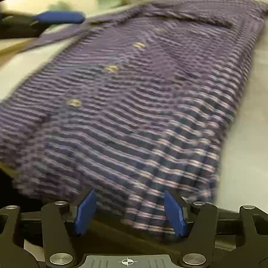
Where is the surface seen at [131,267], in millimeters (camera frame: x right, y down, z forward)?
(-1, 38, 57)

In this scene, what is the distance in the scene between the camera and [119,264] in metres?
0.06

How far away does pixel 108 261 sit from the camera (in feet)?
0.19

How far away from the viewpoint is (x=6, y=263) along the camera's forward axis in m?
0.05

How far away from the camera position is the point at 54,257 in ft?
0.19

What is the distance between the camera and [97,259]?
6.0 centimetres

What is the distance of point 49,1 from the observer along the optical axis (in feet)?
7.40

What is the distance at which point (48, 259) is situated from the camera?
0.186 ft

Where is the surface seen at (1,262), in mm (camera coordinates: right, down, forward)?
(-40, 38, 51)

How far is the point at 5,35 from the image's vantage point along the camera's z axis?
0.28 m

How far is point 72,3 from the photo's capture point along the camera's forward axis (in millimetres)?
2164
